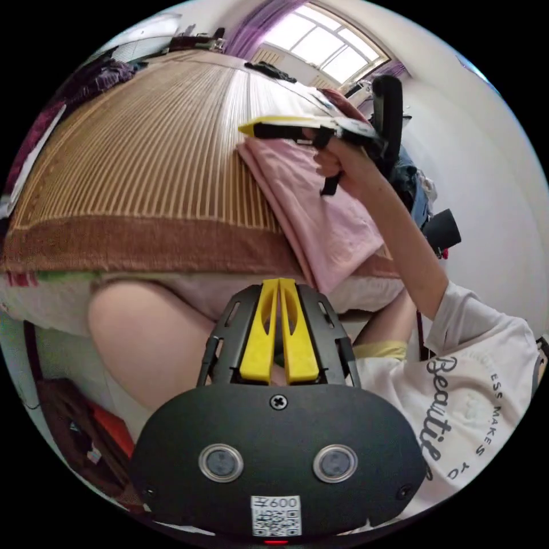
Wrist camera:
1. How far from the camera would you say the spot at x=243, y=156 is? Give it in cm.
Around 28.6 centimeters.
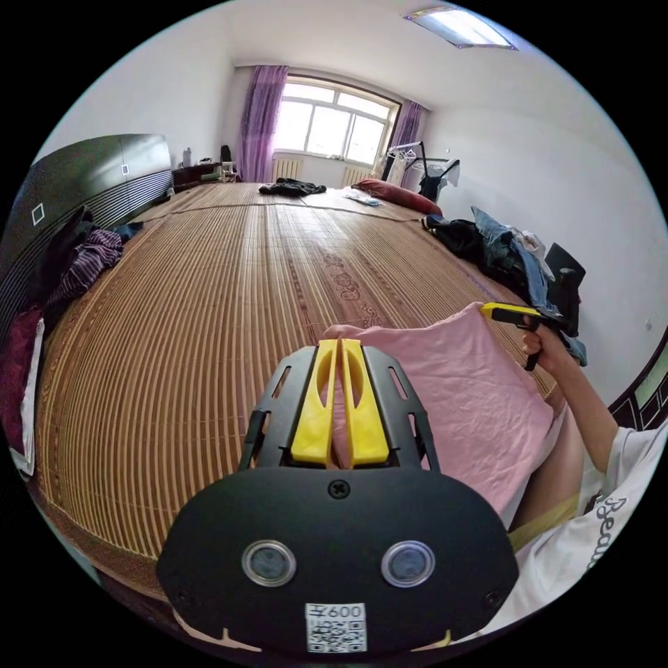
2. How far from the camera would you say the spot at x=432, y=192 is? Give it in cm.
Around 261.0 centimeters.
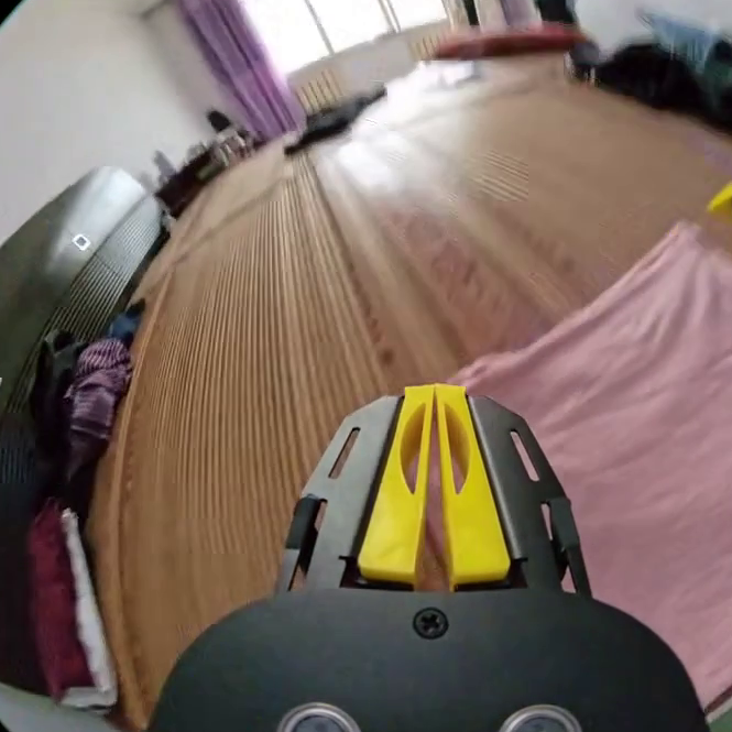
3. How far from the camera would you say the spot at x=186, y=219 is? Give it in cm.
Around 149.7 centimeters.
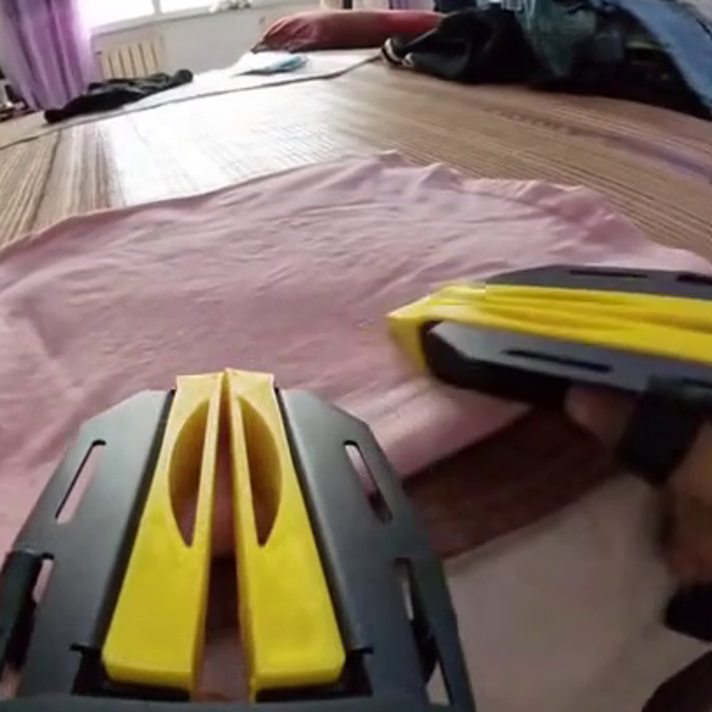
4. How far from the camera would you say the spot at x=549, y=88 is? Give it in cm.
Around 92.4 centimeters.
